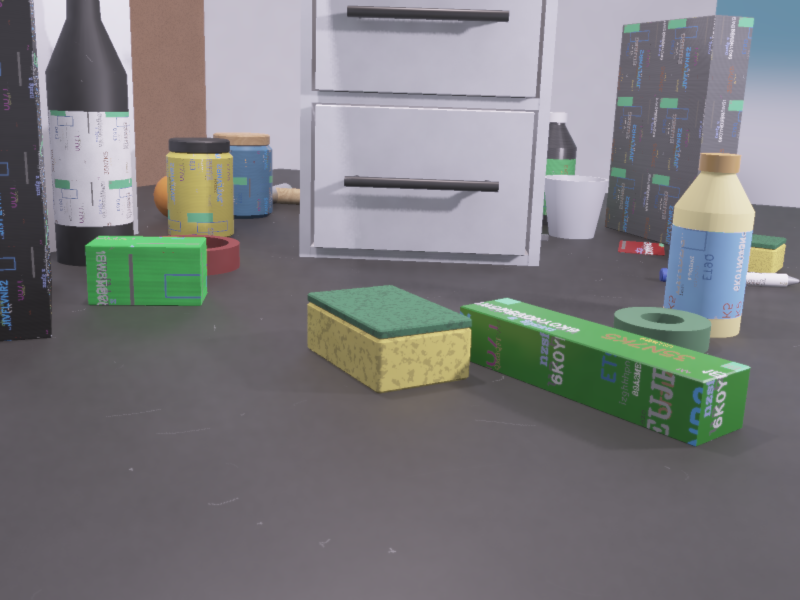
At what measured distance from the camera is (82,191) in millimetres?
829

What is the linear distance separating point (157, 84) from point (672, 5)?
13.569ft

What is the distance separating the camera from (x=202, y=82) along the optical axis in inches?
82.96

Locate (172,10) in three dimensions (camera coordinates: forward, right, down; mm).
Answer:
(1972, -525, -668)

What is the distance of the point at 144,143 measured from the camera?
194.0cm

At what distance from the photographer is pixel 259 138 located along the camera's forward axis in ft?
3.827

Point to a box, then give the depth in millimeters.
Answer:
(146, 271), 698 millimeters

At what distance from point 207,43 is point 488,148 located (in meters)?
2.860

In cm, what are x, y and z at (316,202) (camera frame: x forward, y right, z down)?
(90.6, -8.9, -10.3)

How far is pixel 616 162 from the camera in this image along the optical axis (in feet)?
3.892

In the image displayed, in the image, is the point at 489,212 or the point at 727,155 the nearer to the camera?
the point at 727,155

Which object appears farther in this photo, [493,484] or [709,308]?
[709,308]

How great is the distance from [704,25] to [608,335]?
632 millimetres

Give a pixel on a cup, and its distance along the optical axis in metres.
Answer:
(573, 205), 1.092 metres

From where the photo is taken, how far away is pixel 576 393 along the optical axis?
514mm

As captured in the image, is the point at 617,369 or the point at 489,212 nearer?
the point at 617,369

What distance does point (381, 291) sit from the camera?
1.986ft

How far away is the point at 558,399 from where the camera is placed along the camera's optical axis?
51.9 centimetres

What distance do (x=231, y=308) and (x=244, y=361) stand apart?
5.65 inches
